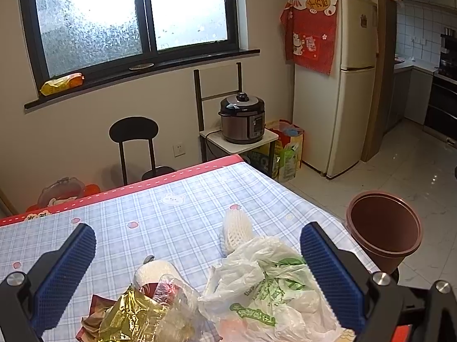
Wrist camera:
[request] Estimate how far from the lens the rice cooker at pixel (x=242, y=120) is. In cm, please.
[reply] I'd say 146.0 cm.
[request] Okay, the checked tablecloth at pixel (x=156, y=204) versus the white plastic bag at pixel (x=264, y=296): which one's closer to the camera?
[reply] Going with the white plastic bag.
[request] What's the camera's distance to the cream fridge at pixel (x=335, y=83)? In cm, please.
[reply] It's about 149.8 cm away.
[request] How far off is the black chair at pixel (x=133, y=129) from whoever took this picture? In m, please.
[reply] Roughly 1.209 m.
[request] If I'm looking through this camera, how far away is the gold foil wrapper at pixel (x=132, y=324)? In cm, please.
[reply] I'd say 31.2 cm.
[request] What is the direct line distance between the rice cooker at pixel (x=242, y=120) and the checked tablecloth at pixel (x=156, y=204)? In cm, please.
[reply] I'd say 90.7 cm.
